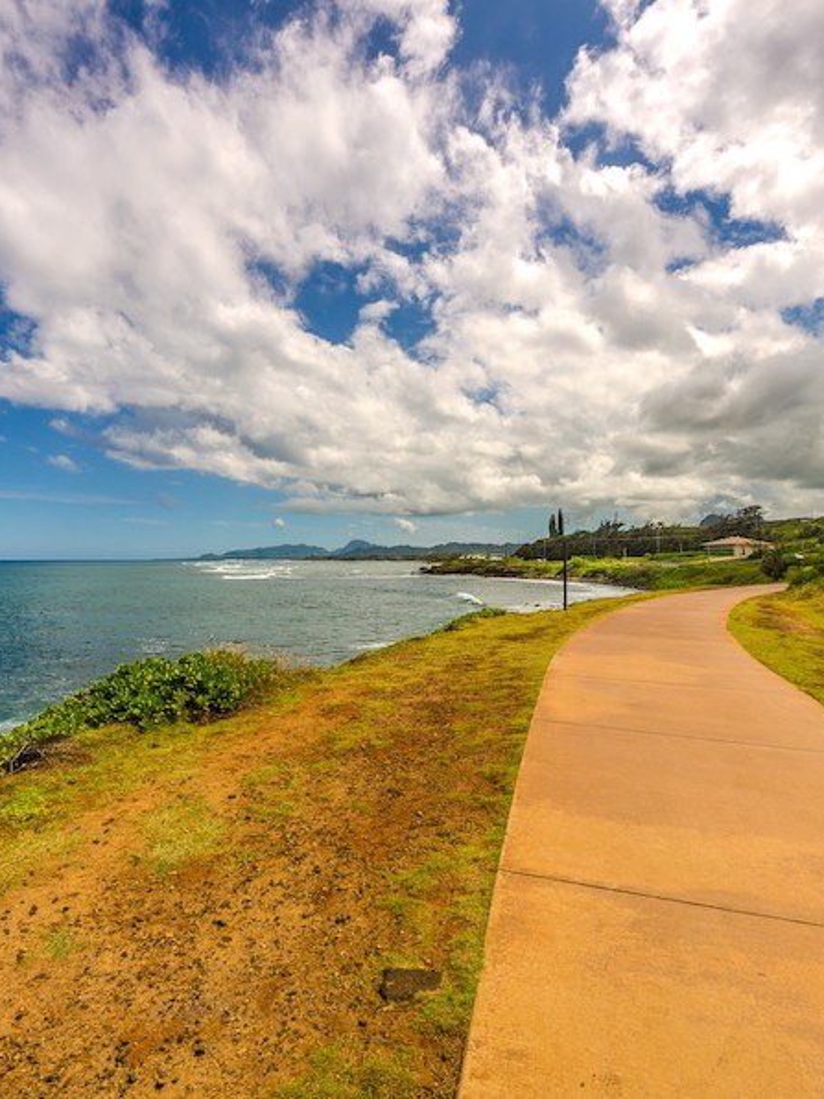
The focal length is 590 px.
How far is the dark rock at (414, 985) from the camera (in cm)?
317.6
